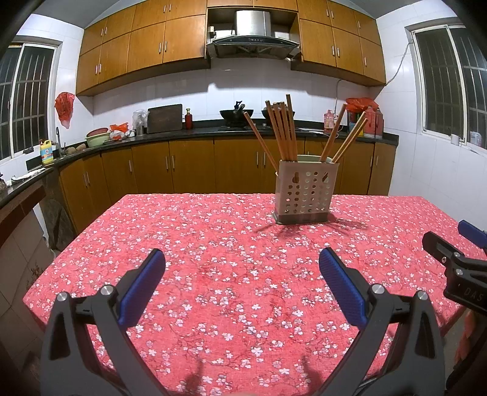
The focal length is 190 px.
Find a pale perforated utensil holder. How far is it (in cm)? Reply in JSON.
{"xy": [305, 183], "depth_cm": 37.1}
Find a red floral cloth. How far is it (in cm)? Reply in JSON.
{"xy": [242, 311], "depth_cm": 21.0}
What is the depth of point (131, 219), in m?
0.417
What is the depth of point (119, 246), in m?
0.313
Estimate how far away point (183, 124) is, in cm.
185.8
